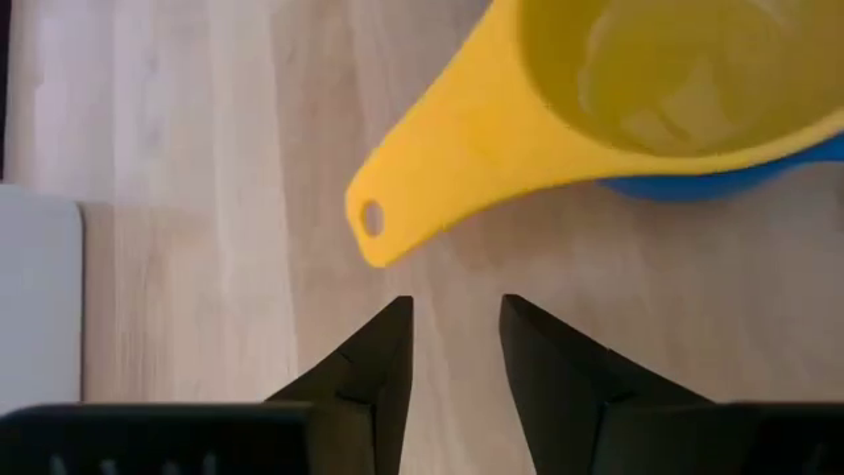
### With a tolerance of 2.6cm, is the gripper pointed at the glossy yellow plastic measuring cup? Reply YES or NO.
NO

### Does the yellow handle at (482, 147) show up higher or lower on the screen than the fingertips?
higher

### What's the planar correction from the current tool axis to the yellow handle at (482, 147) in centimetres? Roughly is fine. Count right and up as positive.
(0, 4)

